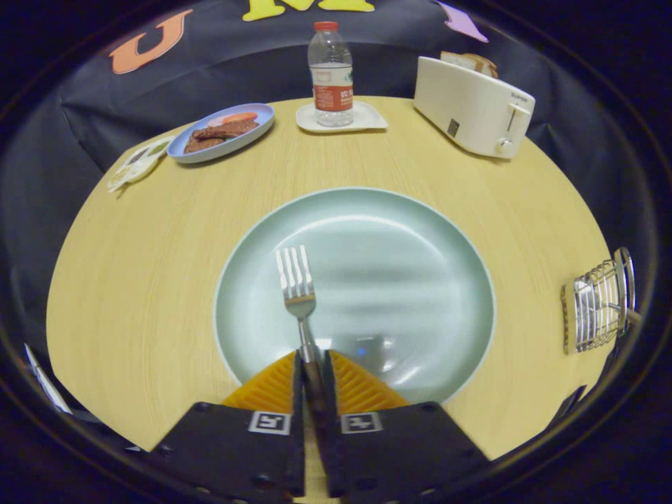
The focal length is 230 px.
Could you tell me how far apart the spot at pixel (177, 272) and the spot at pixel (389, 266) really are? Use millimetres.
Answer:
203 millimetres
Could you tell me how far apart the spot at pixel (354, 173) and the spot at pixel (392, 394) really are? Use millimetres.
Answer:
246 millimetres
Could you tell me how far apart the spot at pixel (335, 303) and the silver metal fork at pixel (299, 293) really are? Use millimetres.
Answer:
29 millimetres
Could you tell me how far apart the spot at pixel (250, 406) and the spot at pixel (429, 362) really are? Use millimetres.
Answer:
129 millimetres
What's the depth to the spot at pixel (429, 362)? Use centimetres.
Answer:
14.0 centimetres
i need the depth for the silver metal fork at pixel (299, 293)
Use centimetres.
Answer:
16.9 centimetres
